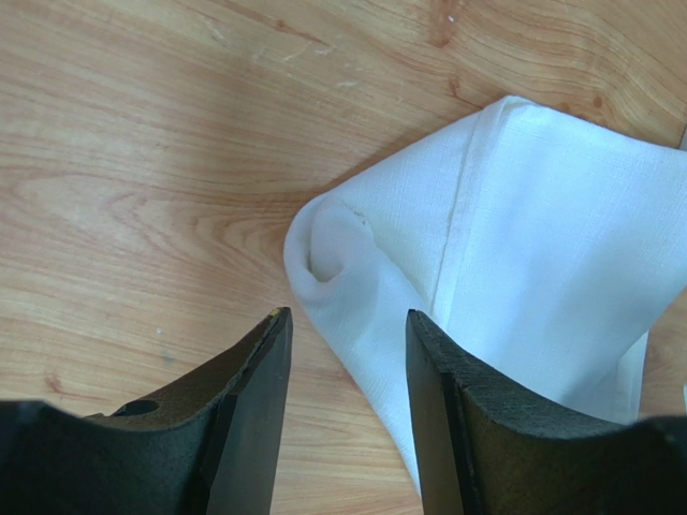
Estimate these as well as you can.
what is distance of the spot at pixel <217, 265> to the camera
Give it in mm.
Maybe 194mm.
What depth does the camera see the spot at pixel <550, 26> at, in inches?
8.0in from the camera.
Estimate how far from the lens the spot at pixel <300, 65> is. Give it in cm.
Around 17.9cm.
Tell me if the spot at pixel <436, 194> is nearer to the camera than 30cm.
Yes.
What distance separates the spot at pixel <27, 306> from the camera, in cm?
The depth is 17.8cm.
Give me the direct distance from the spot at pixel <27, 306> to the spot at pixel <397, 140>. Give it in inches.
About 6.4in.
